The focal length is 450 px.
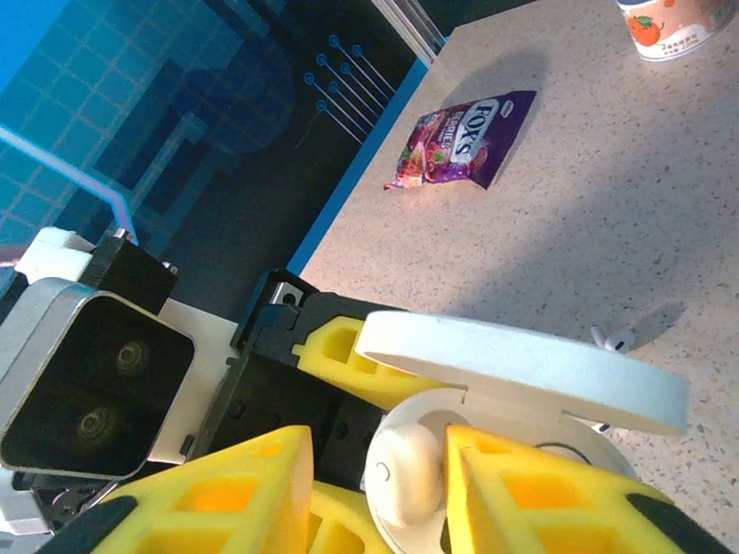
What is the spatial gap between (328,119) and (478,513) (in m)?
0.733

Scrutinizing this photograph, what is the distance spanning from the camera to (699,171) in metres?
0.332

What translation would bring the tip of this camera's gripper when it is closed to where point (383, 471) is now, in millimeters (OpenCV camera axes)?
(1, 5, 2)

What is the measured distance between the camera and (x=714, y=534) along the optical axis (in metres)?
0.232

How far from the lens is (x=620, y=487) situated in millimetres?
64

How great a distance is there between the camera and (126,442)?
11.8 cm

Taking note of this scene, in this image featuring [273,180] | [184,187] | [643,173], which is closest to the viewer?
[643,173]

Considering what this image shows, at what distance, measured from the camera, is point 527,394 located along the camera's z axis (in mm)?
80

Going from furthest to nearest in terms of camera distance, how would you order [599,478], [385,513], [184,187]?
[184,187], [385,513], [599,478]

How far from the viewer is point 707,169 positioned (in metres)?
0.329

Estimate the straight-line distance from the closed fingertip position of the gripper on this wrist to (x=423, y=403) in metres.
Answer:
0.017

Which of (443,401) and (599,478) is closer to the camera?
(599,478)

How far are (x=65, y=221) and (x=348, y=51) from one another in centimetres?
48.4

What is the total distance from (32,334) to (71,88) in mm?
582

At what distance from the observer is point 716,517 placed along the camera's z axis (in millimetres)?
234

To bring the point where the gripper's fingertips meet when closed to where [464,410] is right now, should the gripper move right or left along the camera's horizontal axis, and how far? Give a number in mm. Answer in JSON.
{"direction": "right", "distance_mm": 19}

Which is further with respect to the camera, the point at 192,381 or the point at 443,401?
the point at 192,381

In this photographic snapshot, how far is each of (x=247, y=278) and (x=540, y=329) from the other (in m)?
0.490

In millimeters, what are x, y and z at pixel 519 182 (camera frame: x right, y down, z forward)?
(149, -100, 456)

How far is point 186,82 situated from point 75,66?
0.416 ft

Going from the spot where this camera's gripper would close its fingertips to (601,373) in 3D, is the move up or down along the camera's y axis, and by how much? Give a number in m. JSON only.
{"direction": "up", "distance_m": 0.021}

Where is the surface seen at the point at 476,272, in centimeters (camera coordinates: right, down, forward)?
(10.1, -0.8, 43.6)

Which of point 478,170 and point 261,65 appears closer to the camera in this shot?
point 478,170

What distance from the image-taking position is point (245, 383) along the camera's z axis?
148 mm

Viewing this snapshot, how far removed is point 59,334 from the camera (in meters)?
0.100

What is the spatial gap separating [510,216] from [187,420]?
369 mm

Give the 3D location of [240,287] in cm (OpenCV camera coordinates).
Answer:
(-20.6, 1.0, 71.4)
